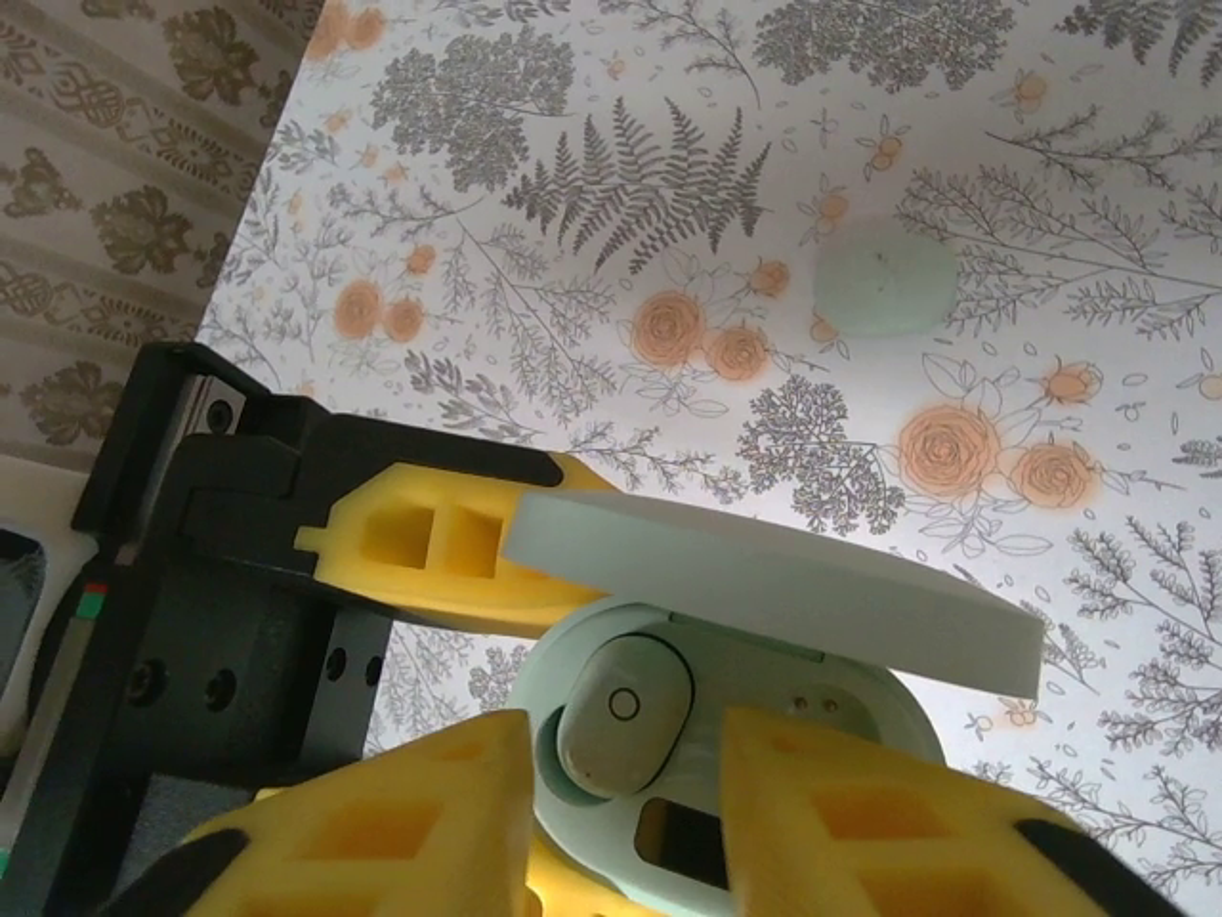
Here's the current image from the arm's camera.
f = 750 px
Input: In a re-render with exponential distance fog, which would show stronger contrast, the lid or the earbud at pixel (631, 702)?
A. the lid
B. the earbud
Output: A
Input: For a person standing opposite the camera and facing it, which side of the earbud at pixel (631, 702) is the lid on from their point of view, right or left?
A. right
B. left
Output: B
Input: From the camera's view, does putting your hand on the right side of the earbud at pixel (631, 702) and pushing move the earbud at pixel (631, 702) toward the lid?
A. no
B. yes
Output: A
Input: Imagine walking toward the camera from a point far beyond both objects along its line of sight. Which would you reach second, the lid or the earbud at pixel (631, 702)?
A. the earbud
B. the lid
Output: B
